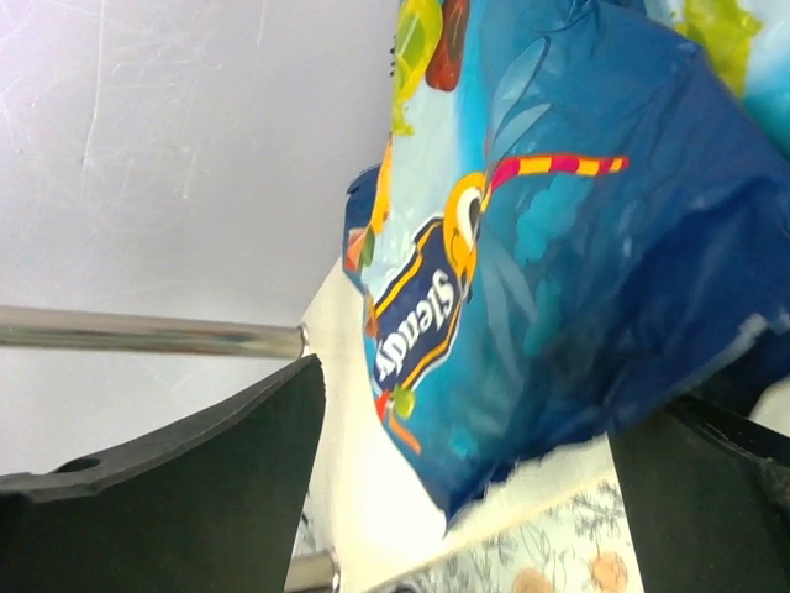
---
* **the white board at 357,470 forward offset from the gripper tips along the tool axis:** 4.2 cm
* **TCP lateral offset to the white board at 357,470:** left by 6.1 cm
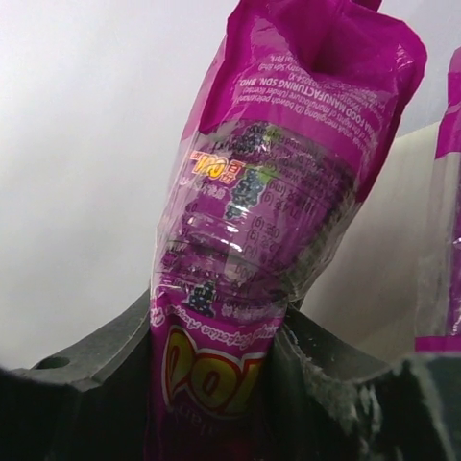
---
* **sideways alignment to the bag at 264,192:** right by 1.1 cm
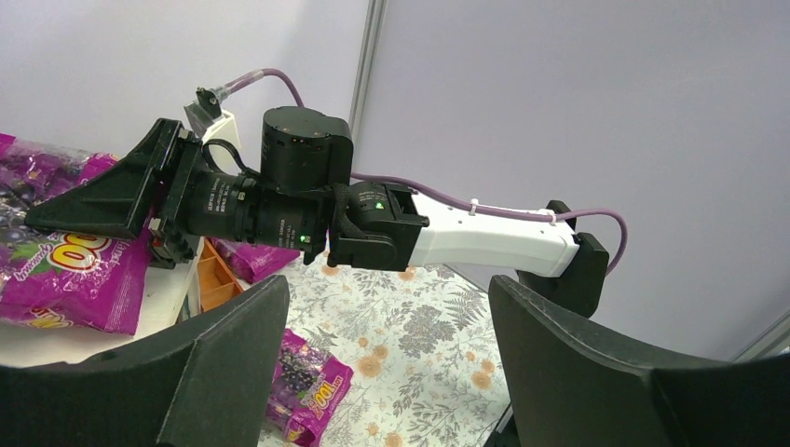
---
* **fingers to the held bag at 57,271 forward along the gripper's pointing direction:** 7.0 cm
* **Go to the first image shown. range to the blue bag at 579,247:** 10.6 cm
